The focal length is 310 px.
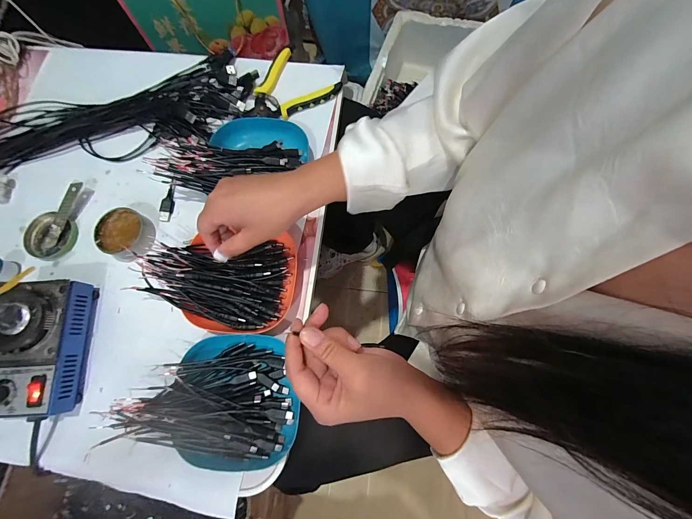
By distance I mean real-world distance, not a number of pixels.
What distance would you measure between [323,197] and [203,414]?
0.27m

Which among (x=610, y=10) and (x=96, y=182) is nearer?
(x=610, y=10)

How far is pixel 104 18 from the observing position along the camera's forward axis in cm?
69.9

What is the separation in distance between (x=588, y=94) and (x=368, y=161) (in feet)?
0.56

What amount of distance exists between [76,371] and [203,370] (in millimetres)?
160

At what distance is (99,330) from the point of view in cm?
40.1

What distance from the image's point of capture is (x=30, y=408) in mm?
340

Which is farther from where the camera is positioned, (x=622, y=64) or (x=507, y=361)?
(x=507, y=361)

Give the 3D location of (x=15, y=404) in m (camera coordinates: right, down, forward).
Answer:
(-0.361, 0.159, 0.340)

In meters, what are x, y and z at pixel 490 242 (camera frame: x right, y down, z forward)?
(0.118, -0.014, 0.253)

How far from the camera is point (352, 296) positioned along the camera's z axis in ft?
3.00

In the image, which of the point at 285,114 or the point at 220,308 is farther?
the point at 285,114

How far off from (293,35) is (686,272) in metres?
1.15

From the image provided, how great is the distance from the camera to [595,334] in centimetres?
18.1

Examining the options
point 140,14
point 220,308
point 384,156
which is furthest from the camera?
point 140,14

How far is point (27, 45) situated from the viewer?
20.15 inches

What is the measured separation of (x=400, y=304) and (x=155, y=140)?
20.40 inches

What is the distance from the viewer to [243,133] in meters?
0.44

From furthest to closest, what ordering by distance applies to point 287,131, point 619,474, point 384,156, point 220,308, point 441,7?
1. point 441,7
2. point 287,131
3. point 220,308
4. point 384,156
5. point 619,474

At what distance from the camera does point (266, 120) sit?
0.43 m

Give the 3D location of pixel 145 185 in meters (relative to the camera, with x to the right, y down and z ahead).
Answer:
(-0.288, -0.107, 0.447)

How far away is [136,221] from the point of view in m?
0.41

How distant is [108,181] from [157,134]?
0.321 feet
